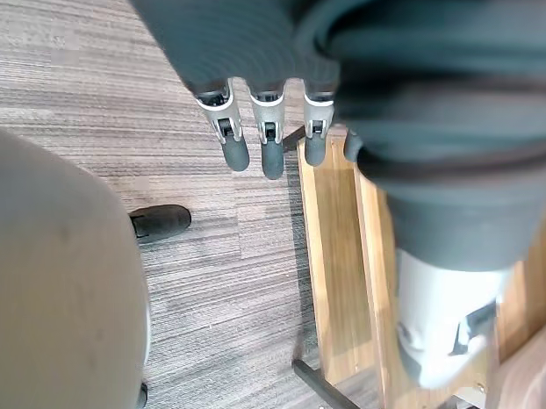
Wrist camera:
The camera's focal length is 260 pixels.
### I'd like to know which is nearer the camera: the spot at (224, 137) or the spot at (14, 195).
The spot at (14, 195)

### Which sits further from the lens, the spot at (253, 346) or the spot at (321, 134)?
The spot at (253, 346)

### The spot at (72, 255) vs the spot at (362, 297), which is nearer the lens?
The spot at (72, 255)

